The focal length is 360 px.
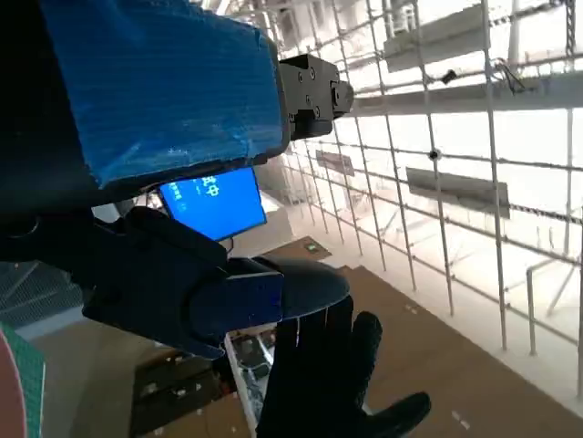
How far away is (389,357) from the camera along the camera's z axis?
8.316 ft

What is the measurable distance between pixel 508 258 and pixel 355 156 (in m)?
1.923

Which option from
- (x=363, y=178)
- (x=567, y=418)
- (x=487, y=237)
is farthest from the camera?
(x=363, y=178)

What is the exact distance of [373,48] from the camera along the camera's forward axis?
3228mm

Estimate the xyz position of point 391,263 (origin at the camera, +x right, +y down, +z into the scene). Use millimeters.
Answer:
(1103, 458, 3909)

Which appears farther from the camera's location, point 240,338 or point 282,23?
point 282,23

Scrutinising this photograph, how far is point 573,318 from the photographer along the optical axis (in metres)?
2.389

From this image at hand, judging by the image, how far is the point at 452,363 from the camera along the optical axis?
239.2 centimetres

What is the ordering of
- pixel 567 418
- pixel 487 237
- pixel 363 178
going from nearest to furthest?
pixel 567 418 < pixel 487 237 < pixel 363 178

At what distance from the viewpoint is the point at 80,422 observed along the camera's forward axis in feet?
7.153

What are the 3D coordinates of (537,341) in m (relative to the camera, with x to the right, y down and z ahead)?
(1.733, 0.842, 2.476)

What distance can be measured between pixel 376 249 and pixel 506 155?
193.0cm

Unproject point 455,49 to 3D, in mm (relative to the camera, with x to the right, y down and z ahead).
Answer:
(1133, -1180, 2437)

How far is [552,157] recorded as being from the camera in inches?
86.84

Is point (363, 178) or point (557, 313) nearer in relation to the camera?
point (557, 313)

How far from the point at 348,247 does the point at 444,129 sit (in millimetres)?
1992

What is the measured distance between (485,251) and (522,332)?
0.661 meters

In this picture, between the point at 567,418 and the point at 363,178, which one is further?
the point at 363,178

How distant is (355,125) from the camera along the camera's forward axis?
3869mm

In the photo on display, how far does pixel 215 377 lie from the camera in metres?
2.714

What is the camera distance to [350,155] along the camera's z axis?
13.592 feet

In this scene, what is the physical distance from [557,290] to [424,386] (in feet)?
3.855

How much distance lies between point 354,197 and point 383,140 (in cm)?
94.6
